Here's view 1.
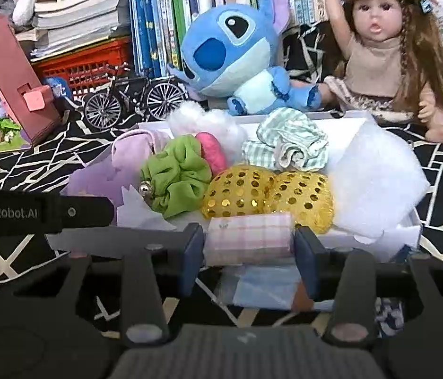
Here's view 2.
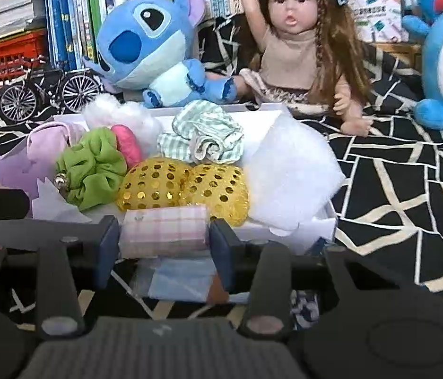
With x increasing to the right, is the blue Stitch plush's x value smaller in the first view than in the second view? no
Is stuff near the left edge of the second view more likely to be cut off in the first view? no
